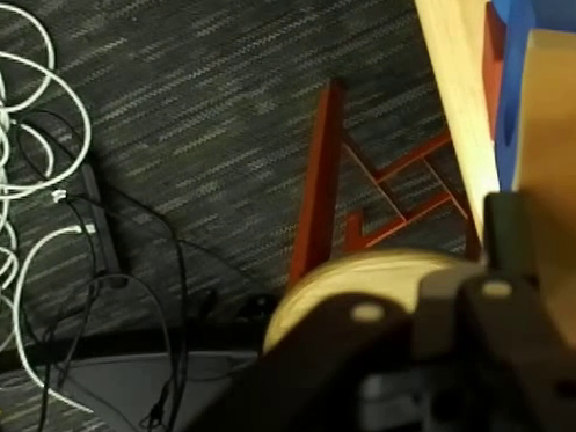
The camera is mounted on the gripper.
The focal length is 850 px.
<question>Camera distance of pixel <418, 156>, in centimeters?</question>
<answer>141.0 centimeters</answer>
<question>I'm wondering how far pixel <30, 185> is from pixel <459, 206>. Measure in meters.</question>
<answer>0.794 meters</answer>
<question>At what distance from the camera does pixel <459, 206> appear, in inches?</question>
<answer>58.8 inches</answer>
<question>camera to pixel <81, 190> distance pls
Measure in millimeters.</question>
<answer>1697 millimeters</answer>
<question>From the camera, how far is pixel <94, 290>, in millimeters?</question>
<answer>1796 millimeters</answer>
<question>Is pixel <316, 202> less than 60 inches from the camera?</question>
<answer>yes</answer>
